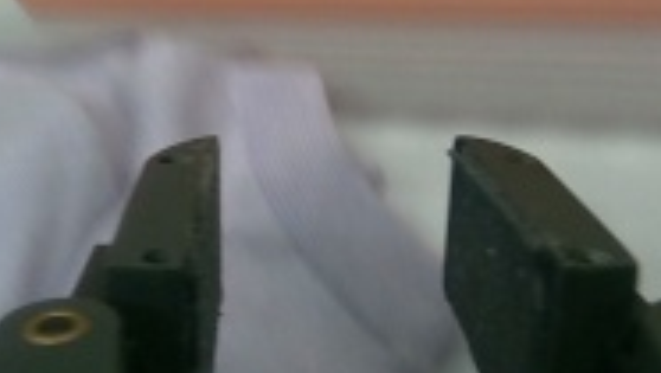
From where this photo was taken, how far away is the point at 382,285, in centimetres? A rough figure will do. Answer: It's about 14 centimetres away.
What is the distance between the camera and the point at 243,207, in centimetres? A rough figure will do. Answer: Somewhere near 15 centimetres.
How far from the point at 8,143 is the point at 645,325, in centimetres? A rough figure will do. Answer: They're about 13 centimetres apart.
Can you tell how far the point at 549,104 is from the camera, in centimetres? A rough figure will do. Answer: Approximately 16 centimetres.
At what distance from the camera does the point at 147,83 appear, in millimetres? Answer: The camera is 159 millimetres from the point at 147,83.
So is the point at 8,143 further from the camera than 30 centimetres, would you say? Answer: no
